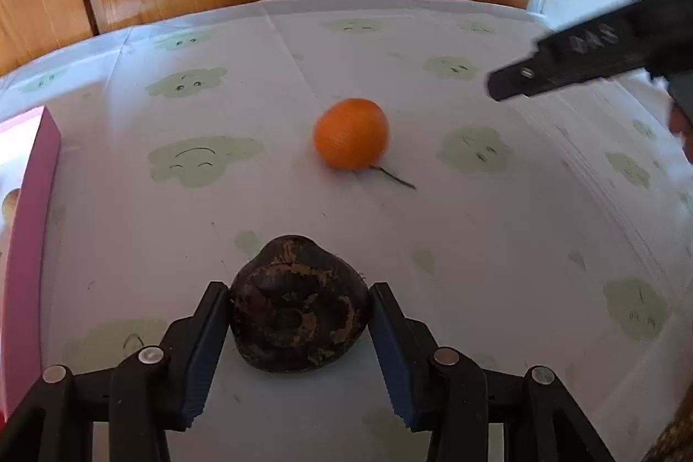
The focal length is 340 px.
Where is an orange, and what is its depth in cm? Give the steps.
Position in the image: (350, 133)
Edge pixels: (325, 165), (389, 139)
Span in pixels = √((389 − 325)² + (165 − 139)²) = 69 px
Actual span ≈ 3.7 cm
Distance from the camera = focal length × actual span / span in pixels = 340 × 3.7 / 69 = 18.2 cm
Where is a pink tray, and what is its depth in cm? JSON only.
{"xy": [29, 235], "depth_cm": 13.3}
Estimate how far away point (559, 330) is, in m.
0.119
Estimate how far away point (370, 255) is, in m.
0.154
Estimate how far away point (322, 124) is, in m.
0.177
